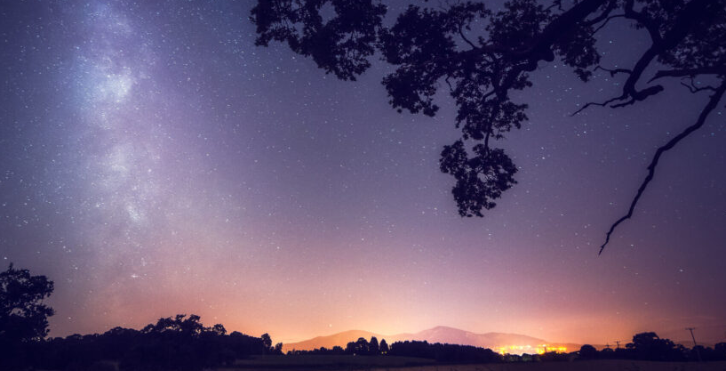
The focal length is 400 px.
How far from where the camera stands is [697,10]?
7850 mm

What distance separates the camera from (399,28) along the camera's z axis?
30.5 feet

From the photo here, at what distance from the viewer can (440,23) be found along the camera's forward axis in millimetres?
9503

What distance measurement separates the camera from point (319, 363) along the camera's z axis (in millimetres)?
58462

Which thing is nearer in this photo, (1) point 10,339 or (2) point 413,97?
(2) point 413,97

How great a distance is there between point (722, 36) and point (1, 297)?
5979 centimetres

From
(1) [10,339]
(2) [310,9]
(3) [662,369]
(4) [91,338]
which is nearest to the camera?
(2) [310,9]

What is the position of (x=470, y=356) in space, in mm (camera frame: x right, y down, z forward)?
(15737, 25610, 65445)

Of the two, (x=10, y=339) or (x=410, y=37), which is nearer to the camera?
(x=410, y=37)

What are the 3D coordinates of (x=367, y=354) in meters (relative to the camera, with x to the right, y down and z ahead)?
(0.06, 31.96, 80.28)

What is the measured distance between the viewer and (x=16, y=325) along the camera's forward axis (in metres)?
39.6

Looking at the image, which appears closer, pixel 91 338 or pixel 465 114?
pixel 465 114

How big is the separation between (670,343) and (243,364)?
51.2 m

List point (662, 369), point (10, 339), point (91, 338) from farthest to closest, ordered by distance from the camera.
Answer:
point (91, 338), point (10, 339), point (662, 369)

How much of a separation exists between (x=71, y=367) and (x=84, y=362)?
1724mm

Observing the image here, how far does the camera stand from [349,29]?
9073 mm

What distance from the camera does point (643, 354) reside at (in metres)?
51.9

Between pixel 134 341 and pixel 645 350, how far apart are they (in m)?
56.3

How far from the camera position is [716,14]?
1023cm

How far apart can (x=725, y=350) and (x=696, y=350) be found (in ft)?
16.8

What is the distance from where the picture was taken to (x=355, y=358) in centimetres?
6867

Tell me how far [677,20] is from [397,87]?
544 cm

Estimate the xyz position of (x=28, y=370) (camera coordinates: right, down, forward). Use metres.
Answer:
(-34.49, 18.80, 39.34)
